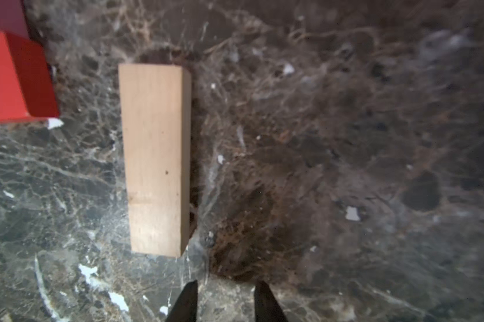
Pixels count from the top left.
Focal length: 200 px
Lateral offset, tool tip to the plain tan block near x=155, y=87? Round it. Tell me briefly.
About 1 inch to the left.
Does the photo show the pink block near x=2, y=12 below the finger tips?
No.
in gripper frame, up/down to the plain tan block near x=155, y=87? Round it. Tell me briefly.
3 inches up.
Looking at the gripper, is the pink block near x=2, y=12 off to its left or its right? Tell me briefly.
It's left for the pink block near x=2, y=12.
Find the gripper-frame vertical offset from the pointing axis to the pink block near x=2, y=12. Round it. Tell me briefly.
4 inches up in the tool frame.
